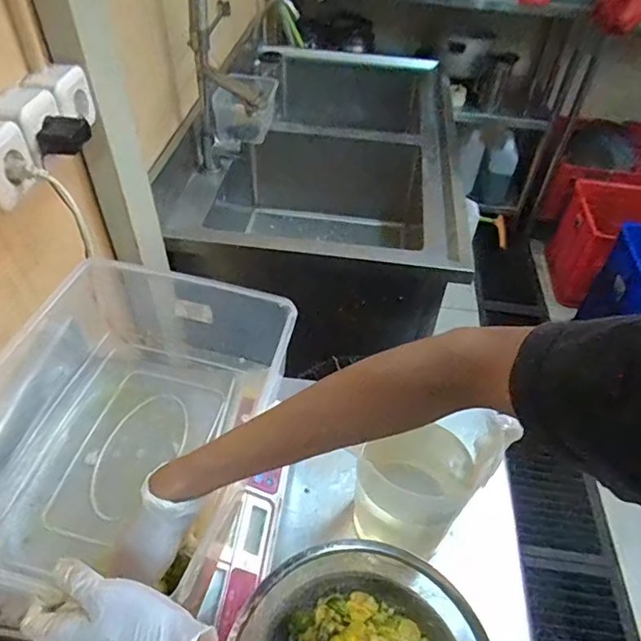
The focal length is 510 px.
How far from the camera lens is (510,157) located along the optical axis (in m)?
2.257

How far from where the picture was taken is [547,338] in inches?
12.44

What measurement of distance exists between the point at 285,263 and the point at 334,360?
0.270 meters

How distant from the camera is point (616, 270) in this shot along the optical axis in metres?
1.859

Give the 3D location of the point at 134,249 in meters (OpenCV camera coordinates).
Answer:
(-0.334, -0.127, 0.926)

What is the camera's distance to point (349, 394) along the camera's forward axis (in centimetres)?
37.2

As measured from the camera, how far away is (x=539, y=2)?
1.883m

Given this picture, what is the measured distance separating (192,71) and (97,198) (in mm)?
448

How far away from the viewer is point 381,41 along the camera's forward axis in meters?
2.254

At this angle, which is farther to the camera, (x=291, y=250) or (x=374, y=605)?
(x=291, y=250)

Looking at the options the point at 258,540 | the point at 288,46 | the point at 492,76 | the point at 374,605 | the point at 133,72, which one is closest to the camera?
the point at 374,605

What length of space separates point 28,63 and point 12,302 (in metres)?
0.310

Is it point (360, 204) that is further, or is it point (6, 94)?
point (360, 204)

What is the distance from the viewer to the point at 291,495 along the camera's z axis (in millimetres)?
695

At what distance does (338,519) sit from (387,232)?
1101 mm

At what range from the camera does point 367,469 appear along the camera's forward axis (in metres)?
0.508

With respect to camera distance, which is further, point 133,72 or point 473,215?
point 473,215

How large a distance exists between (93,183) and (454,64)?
1.805m

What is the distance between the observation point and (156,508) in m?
0.415

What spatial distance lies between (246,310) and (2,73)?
0.409 meters

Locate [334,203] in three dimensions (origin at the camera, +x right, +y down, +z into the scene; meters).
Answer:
(0.046, -0.378, 1.664)

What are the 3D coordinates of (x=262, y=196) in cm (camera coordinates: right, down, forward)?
(-18.5, -39.5, 163.5)

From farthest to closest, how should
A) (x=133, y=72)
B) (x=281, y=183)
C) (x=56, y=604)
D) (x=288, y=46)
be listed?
(x=288, y=46) > (x=281, y=183) > (x=133, y=72) > (x=56, y=604)
